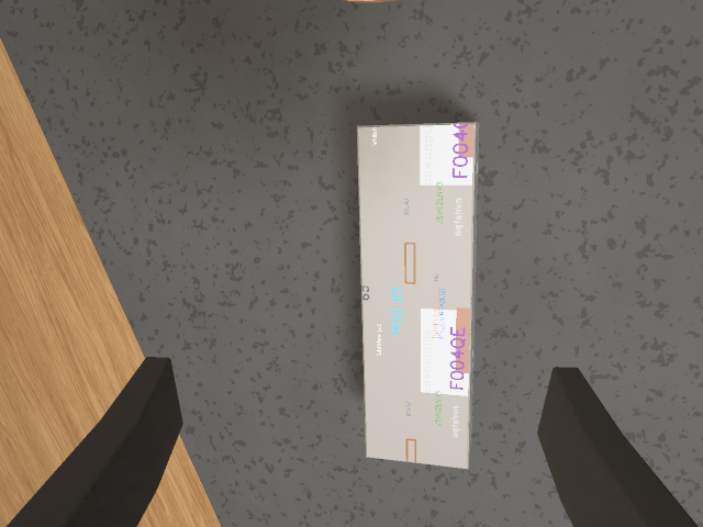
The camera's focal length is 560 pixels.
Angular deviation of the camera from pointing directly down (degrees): 20
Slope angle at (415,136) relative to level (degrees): 0
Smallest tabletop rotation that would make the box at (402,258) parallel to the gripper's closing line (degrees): 87
